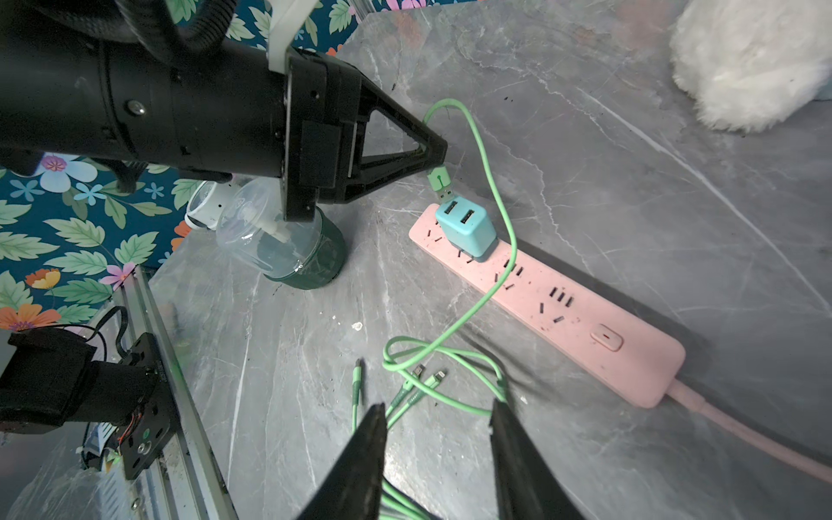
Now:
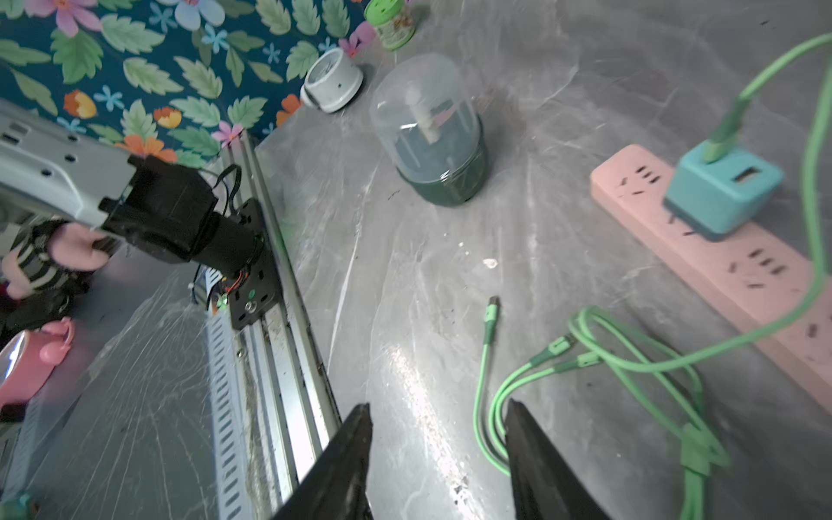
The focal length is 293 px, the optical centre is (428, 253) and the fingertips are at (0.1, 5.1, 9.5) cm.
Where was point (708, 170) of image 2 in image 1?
[448, 218]
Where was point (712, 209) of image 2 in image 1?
[465, 242]
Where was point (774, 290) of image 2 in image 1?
[519, 286]
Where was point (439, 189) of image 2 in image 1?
[299, 277]
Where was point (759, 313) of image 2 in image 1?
[513, 305]
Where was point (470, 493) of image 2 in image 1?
out of view
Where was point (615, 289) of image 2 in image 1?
[445, 316]
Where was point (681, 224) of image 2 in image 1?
[465, 255]
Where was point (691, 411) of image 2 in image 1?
[501, 397]
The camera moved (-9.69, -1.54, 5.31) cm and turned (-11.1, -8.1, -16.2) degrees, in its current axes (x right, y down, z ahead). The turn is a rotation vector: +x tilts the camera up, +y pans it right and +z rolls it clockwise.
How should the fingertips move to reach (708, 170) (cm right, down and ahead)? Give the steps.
In image 1: (448, 218)
Lens distortion: small
With the camera's turn undone = (448, 218) rotated by (11.1, 8.1, 16.2) degrees = (510, 171)
Shift in x = 510 − 708 = -198 px
Pixels from centre = 510 − 428 = 82 px
Depth = (focal length × move right − pixels from centre × move ahead) ÷ shift = (293 × (-9.69) − 82 × 5.31) ÷ (-198) = (-2839.17 − 435.42) ÷ (-198) = -3274.59 ÷ (-198) = 16.5 cm
Right of the camera ≈ 15.8 cm
Down from the camera ≈ -4.3 cm
Offset = (right, down, depth) − fingertips = (15.8, -4.3, 16.5) − (0.1, 5.1, 9.5) = (15.7, -9.4, 7.0) cm
Between the fingers? no
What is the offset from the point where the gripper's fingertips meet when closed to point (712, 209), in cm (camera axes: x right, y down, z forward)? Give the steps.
In image 1: (465, 242)
Lens distortion: small
With the camera's turn undone = (465, 242) rotated by (11.1, 8.1, 16.2) degrees = (519, 201)
Shift in x = 519 − 712 = -193 px
Pixels from centre = 519 − 428 = 91 px
Depth = (focal length × move right − pixels from centre × move ahead) ÷ shift = (293 × (-9.69) − 91 × 5.31) ÷ (-193) = (-2839.17 − 483.21) ÷ (-193) = -3322.38 ÷ (-193) = 17.2 cm
Right of the camera ≈ 16.7 cm
Down from the camera ≈ -2.4 cm
Offset = (right, down, depth) − fingertips = (16.7, -2.4, 17.2) − (0.1, 5.1, 9.5) = (16.6, -7.5, 7.7) cm
Between the fingers? no
